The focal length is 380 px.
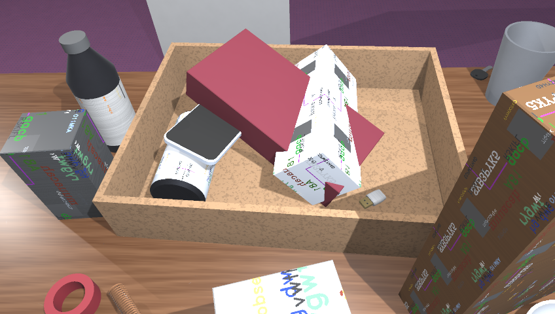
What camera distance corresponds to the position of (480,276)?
0.257 meters

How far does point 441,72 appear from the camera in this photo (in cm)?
51.9

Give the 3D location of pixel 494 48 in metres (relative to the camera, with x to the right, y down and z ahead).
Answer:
(1.190, -0.594, 2.091)

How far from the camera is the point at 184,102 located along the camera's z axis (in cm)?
61.3

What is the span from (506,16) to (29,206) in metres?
2.642

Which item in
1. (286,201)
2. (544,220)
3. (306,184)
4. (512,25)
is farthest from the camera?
(512,25)

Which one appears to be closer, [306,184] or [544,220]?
[544,220]

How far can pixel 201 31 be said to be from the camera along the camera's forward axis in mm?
1793

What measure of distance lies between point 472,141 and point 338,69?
215 millimetres

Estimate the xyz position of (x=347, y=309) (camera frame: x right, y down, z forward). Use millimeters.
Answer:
(40, 87, 218)

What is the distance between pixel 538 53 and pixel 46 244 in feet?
2.158

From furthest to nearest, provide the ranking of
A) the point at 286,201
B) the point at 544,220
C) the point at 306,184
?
the point at 286,201, the point at 306,184, the point at 544,220

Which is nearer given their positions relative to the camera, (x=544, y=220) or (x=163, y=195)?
(x=544, y=220)

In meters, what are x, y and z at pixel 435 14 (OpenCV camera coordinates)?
(0.973, -0.877, 2.347)

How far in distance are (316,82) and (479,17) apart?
7.521ft

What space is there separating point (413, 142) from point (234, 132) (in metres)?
0.251

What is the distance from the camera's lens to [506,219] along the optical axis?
8.57 inches

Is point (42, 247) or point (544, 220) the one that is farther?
point (42, 247)

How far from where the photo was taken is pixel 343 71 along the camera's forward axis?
21.02 inches

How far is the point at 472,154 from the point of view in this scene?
0.229 metres

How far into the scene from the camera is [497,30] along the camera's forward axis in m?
2.206

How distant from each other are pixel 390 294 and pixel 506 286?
5.66 inches

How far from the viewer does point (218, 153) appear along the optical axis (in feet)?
1.455
